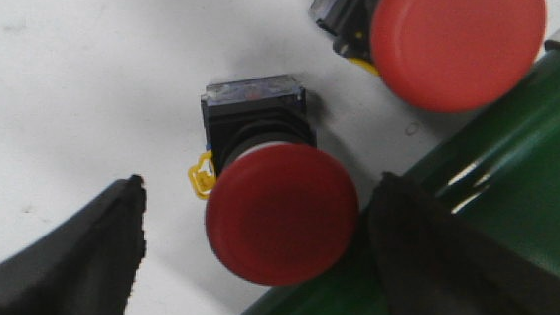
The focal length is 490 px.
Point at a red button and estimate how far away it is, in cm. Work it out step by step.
Position in the image: (460, 21)
Opposite edges: (371, 26), (544, 26)
Size in pixels = 544 − 371 = 173 px
True size ≈ 3.8 cm
Depth = focal length × true size / size in pixels = 490 × 3.8 / 173 = 10.8 cm
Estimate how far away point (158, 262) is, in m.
0.209
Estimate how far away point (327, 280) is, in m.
0.139
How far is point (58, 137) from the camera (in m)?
0.187
